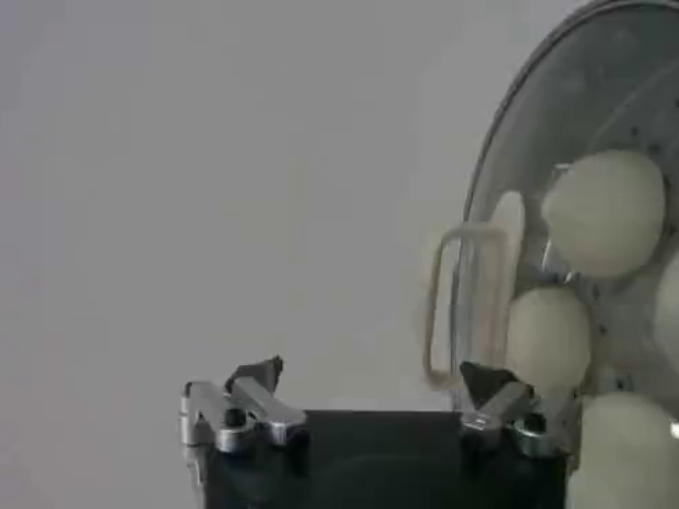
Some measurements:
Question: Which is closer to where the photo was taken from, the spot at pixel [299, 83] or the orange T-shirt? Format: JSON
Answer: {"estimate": null}

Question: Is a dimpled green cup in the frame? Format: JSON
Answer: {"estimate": false}

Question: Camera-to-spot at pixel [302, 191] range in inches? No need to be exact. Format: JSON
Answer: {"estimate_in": 21}

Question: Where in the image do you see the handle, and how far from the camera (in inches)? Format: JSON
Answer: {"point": [463, 304], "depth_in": 14}

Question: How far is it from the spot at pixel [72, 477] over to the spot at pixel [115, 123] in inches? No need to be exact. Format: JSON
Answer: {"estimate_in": 17}

